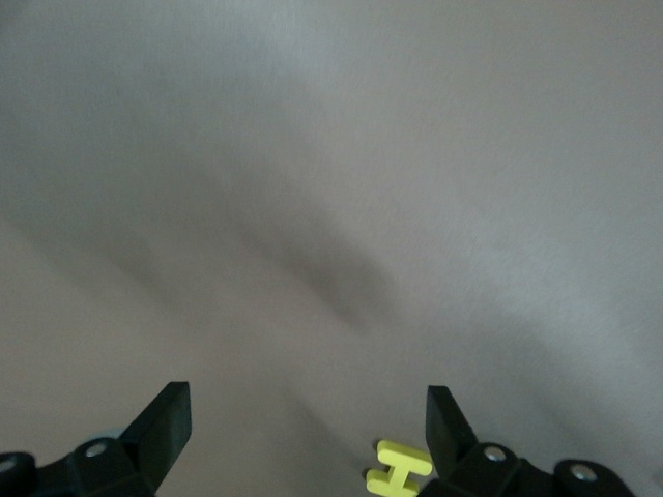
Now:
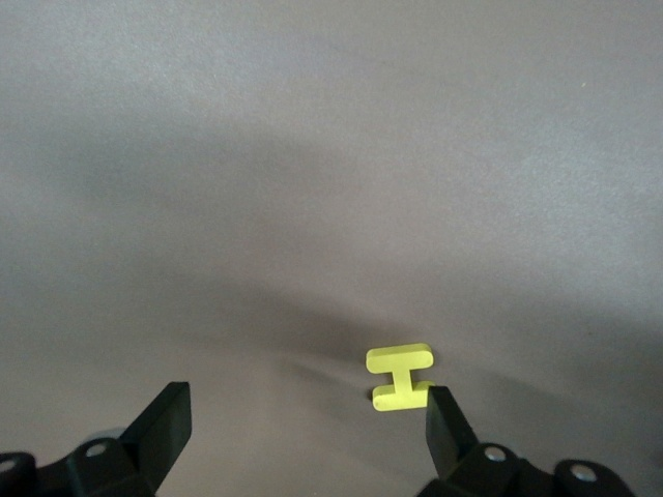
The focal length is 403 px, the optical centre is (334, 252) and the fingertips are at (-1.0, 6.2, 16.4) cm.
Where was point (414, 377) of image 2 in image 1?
[409, 477]
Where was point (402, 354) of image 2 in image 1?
[407, 457]
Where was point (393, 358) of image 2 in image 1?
[399, 457]
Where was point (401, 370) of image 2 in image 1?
[402, 468]
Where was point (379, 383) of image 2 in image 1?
[377, 467]
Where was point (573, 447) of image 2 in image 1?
out of view
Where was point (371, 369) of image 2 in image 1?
[380, 458]
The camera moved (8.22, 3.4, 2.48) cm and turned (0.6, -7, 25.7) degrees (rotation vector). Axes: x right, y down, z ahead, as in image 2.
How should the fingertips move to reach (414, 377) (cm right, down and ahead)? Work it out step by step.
Same point in image 1: (409, 477)
Lens distortion: small
With the camera's turn undone = (409, 477) rotated by (-0.6, 7, -25.7) degrees = (558, 424)
Parallax in x = 558 - 414 = 144 px
Pixels from centre = 558 - 334 = 224 px
Depth = (focal length · move right - pixels from centre · move ahead) / parallax = (403 · 8.22 - 224 · 2.48) / 144 = (3312.66 - 555.52) / 144 = 2757.14 / 144 = 19.1 cm
Right of the camera = (x - centre x) · depth / focal length = (414 - 334) · 19.1 / 403 = 3.8 cm
Down from the camera = (y - centre y) · depth / focal length = (377 - 252) · 19.1 / 403 = 5.9 cm
Offset = (right, down, depth) - fingertips = (3.8, 5.9, 19.1) - (-1.0, 6.2, 16.4) = (4.8, -0.3, 2.7) cm
Is that point where the fingertips would close? no
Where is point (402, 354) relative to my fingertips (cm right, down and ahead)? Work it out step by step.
Same point in image 1: (407, 457)
Lens distortion: small
With the camera's turn undone = (407, 457) rotated by (-0.6, 7, -25.7) degrees = (546, 406)
Parallax in x = 546 - 402 = 144 px
Pixels from centre = 546 - 334 = 212 px
Depth = (focal length · move right - pixels from centre · move ahead) / parallax = (403 · 8.22 - 212 · 2.48) / 144 = (3312.66 - 525.76) / 144 = 2786.9 / 144 = 19.4 cm
Right of the camera = (x - centre x) · depth / focal length = (402 - 334) · 19.4 / 403 = 3.3 cm
Down from the camera = (y - centre y) · depth / focal length = (354 - 252) · 19.4 / 403 = 4.9 cm
Offset = (right, down, depth) - fingertips = (3.3, 4.9, 19.4) - (-1.0, 6.2, 16.4) = (4.3, -1.3, 3.0) cm
Is that point where the fingertips would close? no
